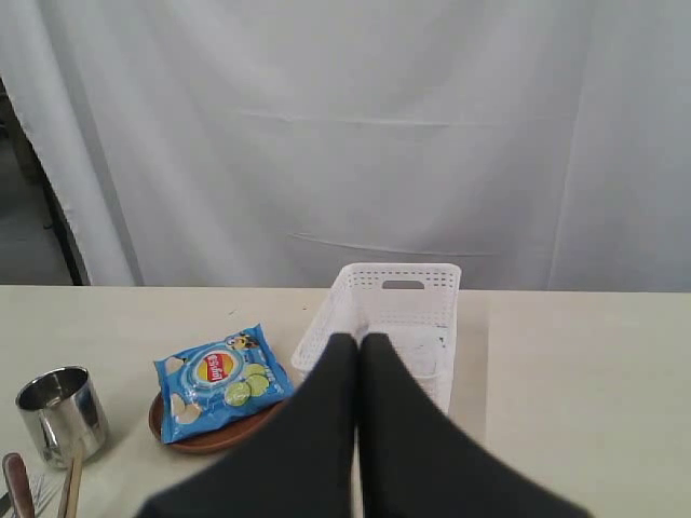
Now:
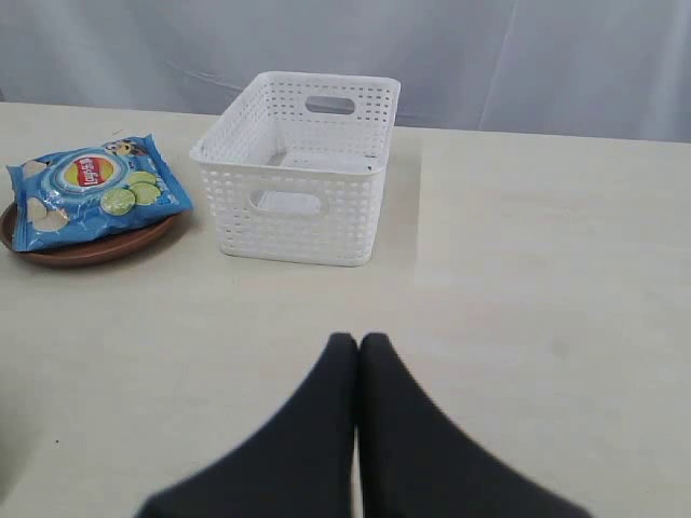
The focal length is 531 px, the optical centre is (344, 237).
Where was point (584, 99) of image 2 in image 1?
[654, 234]
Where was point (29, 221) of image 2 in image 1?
[173, 416]
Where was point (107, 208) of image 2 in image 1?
[229, 401]
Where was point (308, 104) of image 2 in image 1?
[384, 286]
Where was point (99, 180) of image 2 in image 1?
[223, 375]
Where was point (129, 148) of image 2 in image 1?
[244, 341]
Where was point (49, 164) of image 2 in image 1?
[185, 361]
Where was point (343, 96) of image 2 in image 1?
[414, 279]
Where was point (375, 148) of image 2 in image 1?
[444, 320]
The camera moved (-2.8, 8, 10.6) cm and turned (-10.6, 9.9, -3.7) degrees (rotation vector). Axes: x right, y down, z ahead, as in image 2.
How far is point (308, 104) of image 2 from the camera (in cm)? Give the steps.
Same point in image 1: (384, 286)
Lens distortion: small
Corrected for the turn = (384, 286) rotated by (10.6, -9.9, 3.7) degrees = (292, 187)
Shift in y = 187 - 104 = 83 px
Pixels from centre = 187 - 237 = -50 px
Depth = (focal length * move down - pixels from centre * move ahead) / shift = (531 * 8 - (-50) * 10.6) / 83 = (4248 - (-530)) / 83 = 4778 / 83 = 57.6 cm
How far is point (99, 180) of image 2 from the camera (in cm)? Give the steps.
Same point in image 1: (223, 375)
Lens distortion: small
Corrected for the turn = (223, 375) rotated by (10.6, -9.9, 3.7) degrees = (121, 267)
Shift in y = 267 - 180 = 87 px
Pixels from centre = 267 - 237 = 30 px
Depth = (focal length * move down - pixels from centre * move ahead) / shift = (531 * 8 - 30 * 10.6) / 87 = (4248 - 318) / 87 = 3930 / 87 = 45.2 cm
